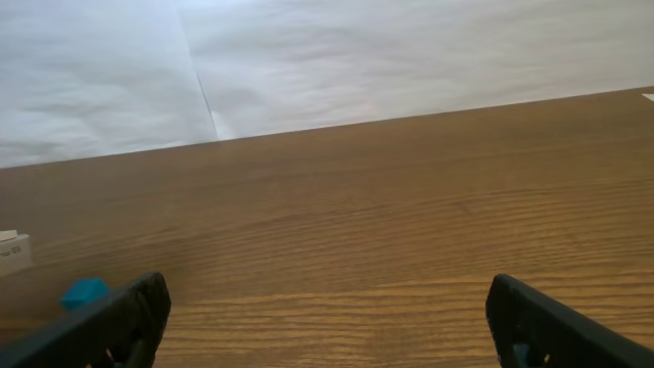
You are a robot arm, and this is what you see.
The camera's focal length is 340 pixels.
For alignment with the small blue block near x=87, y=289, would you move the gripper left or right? Left.
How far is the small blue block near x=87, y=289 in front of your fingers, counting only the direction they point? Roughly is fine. 16 centimetres.
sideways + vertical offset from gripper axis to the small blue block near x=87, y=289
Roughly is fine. Left: 23 centimetres / down: 16 centimetres.
